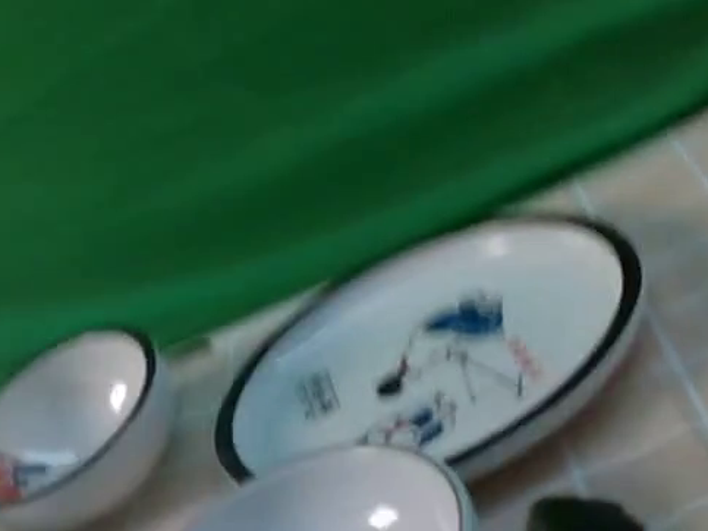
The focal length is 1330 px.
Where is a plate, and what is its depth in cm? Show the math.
Location: (444, 357)
Endpoints: (222, 461), (641, 275)
Size in pixels = sqrt((641 - 222)^2 + (461 - 275)^2) = 458 px
Actual size ≈ 18.5 cm
Depth = focal length * actual size / size in pixels = 1330 * 18.5 / 458 = 53.7 cm
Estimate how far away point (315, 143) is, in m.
0.681
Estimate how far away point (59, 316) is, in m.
0.741
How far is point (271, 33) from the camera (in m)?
0.664
